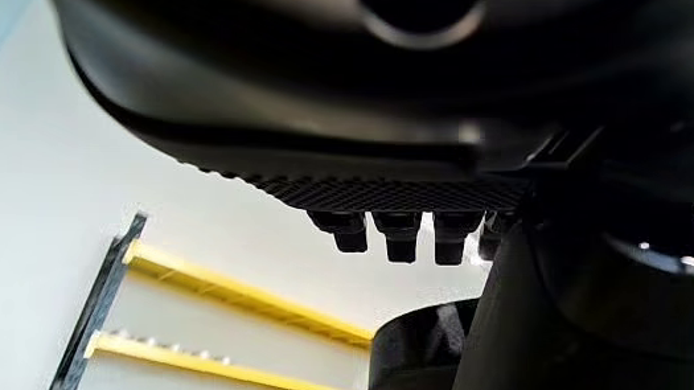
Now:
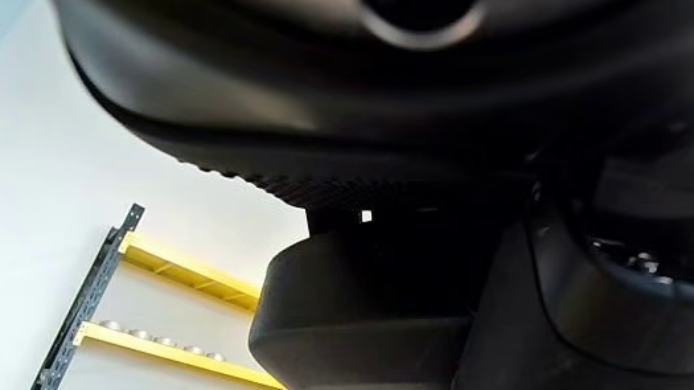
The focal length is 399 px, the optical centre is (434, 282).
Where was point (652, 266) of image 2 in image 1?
on the gripper
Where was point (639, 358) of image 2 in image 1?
on the gripper
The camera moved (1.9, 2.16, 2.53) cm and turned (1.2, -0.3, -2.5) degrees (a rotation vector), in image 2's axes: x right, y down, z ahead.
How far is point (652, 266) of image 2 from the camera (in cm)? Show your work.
Same point in image 1: it moves with the camera, so can't triangulate
Depth: about 6.1 cm
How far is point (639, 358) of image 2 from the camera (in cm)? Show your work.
Same point in image 1: it moves with the camera, so can't triangulate
Depth: about 6.1 cm
